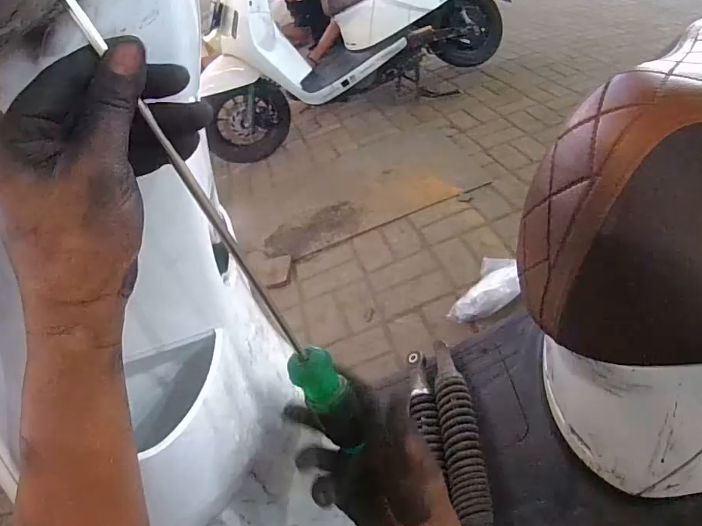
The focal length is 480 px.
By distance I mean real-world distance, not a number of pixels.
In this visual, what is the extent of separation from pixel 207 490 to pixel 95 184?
0.898 feet

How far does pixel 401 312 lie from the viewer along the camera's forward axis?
52.24 inches

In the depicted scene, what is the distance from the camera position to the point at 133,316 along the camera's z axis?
30.8 centimetres

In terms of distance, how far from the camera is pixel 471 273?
134.4 centimetres

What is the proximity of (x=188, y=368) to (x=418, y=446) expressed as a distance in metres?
0.205

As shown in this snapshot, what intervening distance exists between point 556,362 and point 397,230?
111.5 cm

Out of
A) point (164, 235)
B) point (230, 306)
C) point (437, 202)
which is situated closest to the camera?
point (164, 235)

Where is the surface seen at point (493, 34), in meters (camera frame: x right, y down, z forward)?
(0.882, -1.355, 2.499)

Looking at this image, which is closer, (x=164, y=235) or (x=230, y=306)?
(x=164, y=235)

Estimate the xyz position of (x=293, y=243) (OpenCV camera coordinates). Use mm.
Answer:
(-211, -73, 1747)

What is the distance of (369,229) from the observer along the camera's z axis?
170.2 centimetres

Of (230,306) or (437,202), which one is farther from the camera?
(437,202)

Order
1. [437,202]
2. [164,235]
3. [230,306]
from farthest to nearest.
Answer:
[437,202] → [230,306] → [164,235]

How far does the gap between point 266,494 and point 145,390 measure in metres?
0.185

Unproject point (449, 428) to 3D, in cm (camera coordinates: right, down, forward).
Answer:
(14.3, 22.2, 62.3)

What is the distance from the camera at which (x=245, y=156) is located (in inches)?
97.20

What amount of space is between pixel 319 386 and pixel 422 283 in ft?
3.570

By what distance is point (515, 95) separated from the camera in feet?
7.108

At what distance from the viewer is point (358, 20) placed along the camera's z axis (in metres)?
2.133

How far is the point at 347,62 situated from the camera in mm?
2236

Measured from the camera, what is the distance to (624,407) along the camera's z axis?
0.406 metres

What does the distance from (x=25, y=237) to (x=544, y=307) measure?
39.1 cm
